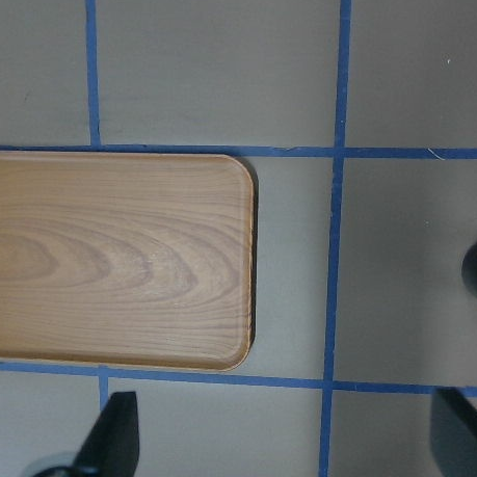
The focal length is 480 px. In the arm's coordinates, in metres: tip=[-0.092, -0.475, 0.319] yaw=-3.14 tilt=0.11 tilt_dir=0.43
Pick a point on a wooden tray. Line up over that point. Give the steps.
Wooden tray: pixel (103, 258)
Where the gripper would land: (288, 238)
Error right in the image ≈ -0.191 m
Error up in the image ≈ -0.022 m
Image right, in the arm's axes = (cos(yaw), sin(yaw)) = (cos(-3.14), sin(-3.14)) = (-1.000, -0.002)
Image up, in the arm's axes = (-sin(yaw), cos(yaw)) = (0.002, -1.000)
Move = error right × image right + error up × image up = -0.191 × (-1.000, -0.002) + (-0.022) × (0.002, -1.000) = (0.191, 0.022) m
New position = tip + move = (-0.092, -0.475) + (0.191, 0.022) = (0.099, -0.453) m
Distance to move = √(0.191² + 0.022²) = 0.192 m
Lined up already (within 0.02 m)? 0.192 ≥ 0.02, so no
